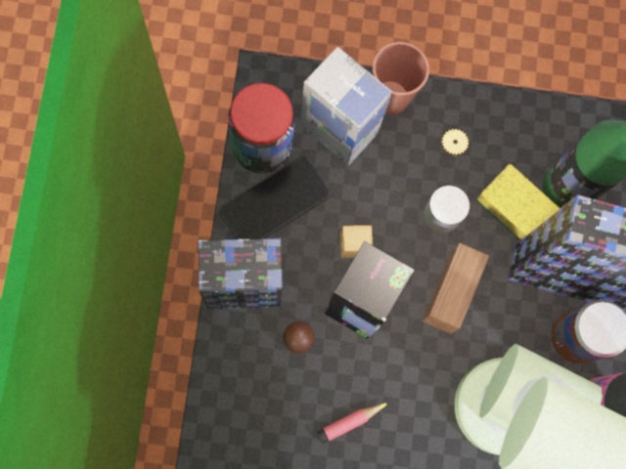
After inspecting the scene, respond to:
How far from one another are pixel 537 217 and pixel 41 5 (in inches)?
50.02

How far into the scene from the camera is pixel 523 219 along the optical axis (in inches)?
50.45

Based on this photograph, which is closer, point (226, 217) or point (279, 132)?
point (279, 132)

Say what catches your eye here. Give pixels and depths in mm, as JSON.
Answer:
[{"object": "phone", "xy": [275, 200], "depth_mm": 1301}, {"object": "ball", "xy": [298, 337], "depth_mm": 1226}]

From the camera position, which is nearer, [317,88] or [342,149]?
[317,88]

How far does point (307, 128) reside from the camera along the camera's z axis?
132.0 centimetres

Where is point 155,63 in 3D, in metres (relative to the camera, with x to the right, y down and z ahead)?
(-0.250, -0.271, 1.456)

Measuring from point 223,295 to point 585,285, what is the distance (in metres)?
0.476

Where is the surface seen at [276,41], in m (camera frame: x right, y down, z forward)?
(-0.081, -0.427, 2.031)

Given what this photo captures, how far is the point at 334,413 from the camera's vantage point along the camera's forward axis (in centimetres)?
124.8

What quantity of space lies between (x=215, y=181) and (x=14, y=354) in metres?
1.088

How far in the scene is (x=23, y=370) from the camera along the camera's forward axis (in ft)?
3.078

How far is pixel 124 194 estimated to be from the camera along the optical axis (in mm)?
1349

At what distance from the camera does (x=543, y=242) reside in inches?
45.16

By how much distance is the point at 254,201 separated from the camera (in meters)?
1.299

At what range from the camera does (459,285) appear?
1230mm

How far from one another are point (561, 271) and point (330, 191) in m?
0.341

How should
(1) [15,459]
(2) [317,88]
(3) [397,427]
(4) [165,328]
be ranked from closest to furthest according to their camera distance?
(1) [15,459] → (2) [317,88] → (3) [397,427] → (4) [165,328]
